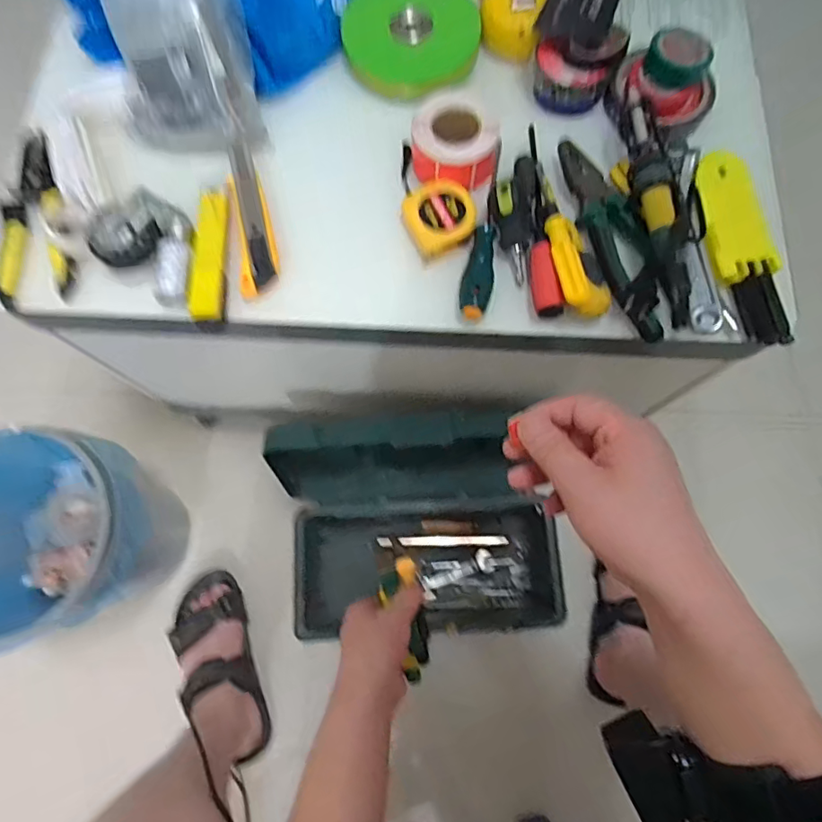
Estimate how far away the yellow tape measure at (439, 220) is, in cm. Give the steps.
Opposite edges: (408, 233), (472, 199)
True span parallel to the image plane ≈ 6.3 cm
Span in the image = √((472 - 408)² + (233 - 199)²) = 72 px
Focal length ≈ 520 px
Distance from the camera = focal length · true span / span in the image = 520 · 6.3 / 72 = 45.5 cm
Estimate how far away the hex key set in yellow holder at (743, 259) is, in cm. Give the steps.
Opposite edges: (707, 153), (775, 344)
True span parallel to the image plane ≈ 16.4 cm
Span in the image = √((775 - 707)² + (344 - 153)²) = 203 px
Distance from the camera = focal length · true span / span in the image = 520 · 16.4 / 203 = 42.0 cm
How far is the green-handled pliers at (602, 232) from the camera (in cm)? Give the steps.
Opposite edges: (562, 139), (659, 341)
True span parallel to the image plane ≈ 18.0 cm
Span in the image = √((659 - 562)² + (341 - 139)²) = 224 px
Distance from the camera = focal length · true span / span in the image = 520 · 18.0 / 224 = 41.8 cm
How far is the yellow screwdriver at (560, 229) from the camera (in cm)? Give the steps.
Opposite edges: (528, 129), (609, 306)
True span parallel to the image plane ≈ 16.4 cm
Span in the image = √((609 - 528)² + (306 - 129)²) = 195 px
Distance from the camera = focal length · true span / span in the image = 520 · 16.4 / 195 = 43.7 cm
